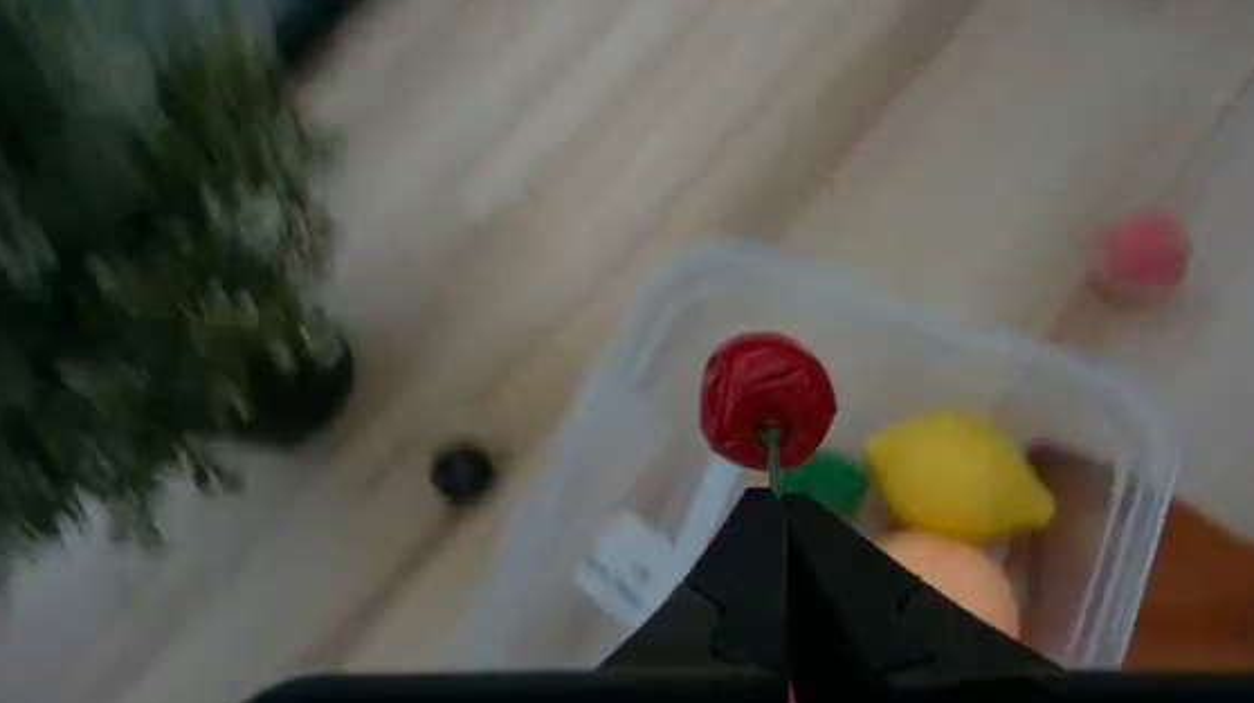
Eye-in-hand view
Question: How far off is the small red fruit at pixel (767,398) from the yellow lemon at pixel (956,475)?
[a] 131 millimetres [b] 271 millimetres [c] 64 millimetres
Answer: a

Question: Who's closer to the camera, the yellow lemon or the small red fruit?
[a] the small red fruit [b] the yellow lemon
Answer: a

Question: width of the yellow lemon?
[a] 54 millimetres [b] 97 millimetres
Answer: a

